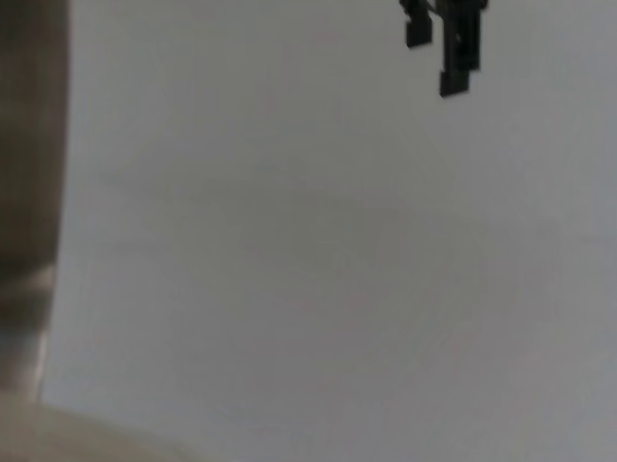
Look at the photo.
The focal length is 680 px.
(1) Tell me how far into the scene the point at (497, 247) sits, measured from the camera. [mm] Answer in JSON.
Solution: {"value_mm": 568}
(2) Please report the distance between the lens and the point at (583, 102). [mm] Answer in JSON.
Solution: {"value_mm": 650}
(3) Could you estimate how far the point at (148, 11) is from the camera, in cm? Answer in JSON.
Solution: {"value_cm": 59.9}
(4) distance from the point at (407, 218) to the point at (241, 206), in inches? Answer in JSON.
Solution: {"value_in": 5.5}
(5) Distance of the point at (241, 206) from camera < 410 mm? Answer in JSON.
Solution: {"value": false}
